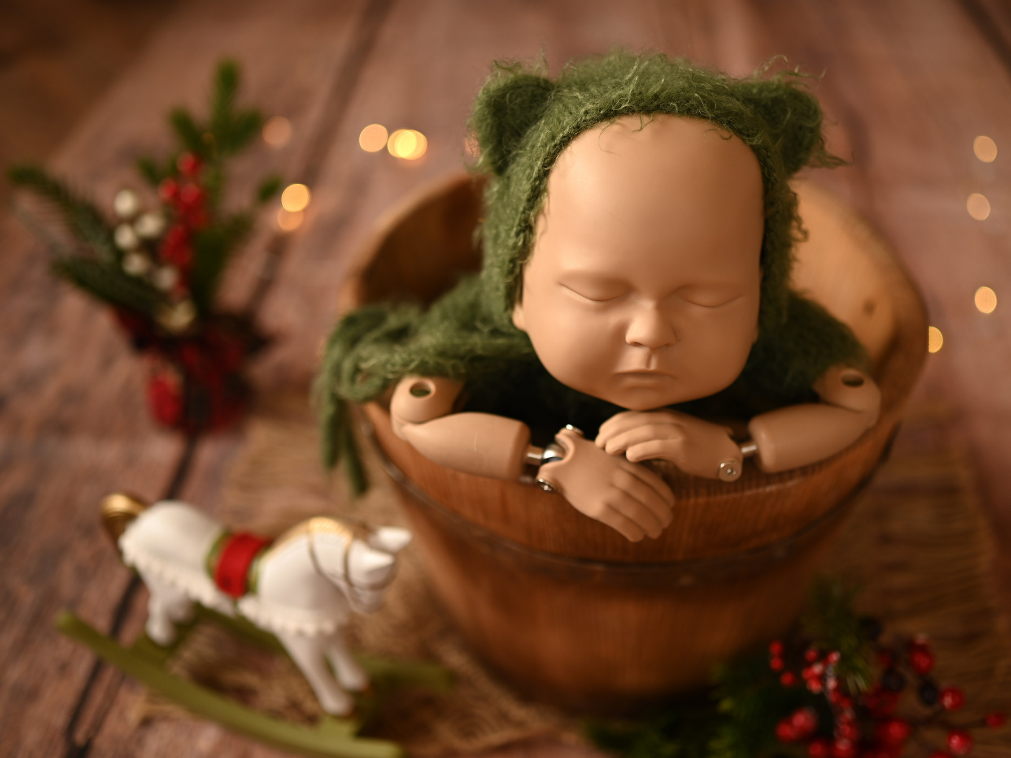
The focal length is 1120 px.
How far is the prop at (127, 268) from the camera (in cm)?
69.9
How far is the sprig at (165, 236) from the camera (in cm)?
68.0
